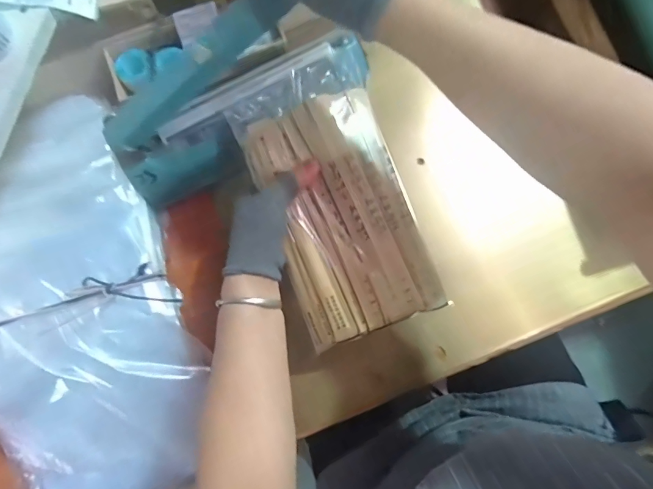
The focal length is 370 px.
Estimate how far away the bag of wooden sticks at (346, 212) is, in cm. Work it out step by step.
Edge pixels: (292, 67), (388, 325)
Real size: about 27.7 cm
Apparent size = sqrt((388 - 292)^2 + (325 - 67)^2) = 275 px
Distance = focal length * real size / apparent size = 370 * 27.7 / 275 = 37.3 cm
